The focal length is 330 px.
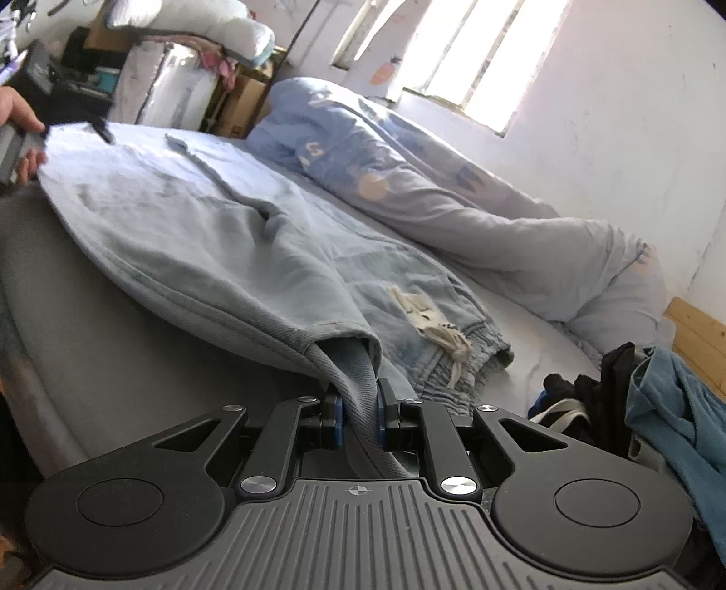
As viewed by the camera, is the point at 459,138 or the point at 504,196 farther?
the point at 459,138

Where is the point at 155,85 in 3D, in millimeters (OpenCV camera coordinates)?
(-723, -785, 874)

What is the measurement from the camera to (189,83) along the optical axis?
0.99 m

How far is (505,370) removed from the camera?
0.44 m

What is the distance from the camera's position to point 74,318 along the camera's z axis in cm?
18.0

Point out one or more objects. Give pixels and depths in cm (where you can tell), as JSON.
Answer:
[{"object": "patterned blue duvet", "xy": [409, 182], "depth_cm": 80.5}, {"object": "teal garment", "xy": [681, 409]}, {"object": "pale grey-blue sweatshirt", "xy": [191, 236], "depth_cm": 32.8}, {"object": "window", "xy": [481, 59]}, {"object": "bed", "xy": [82, 354], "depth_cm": 16.5}]

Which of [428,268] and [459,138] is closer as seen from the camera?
[428,268]

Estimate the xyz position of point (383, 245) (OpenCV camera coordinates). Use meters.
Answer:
(0.042, -0.100, 0.568)

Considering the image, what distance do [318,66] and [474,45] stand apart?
2.504 ft

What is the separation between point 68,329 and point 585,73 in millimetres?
1671

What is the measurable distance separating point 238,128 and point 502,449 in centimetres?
166.1

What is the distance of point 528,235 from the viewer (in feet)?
2.45

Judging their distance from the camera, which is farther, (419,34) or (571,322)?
(419,34)

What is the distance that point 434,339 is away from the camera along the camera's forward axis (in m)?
0.31

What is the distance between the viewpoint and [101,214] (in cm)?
27.7

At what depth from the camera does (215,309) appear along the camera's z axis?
154 millimetres

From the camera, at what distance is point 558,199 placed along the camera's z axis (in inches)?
44.29

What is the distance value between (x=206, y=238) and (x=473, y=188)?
32.03 inches
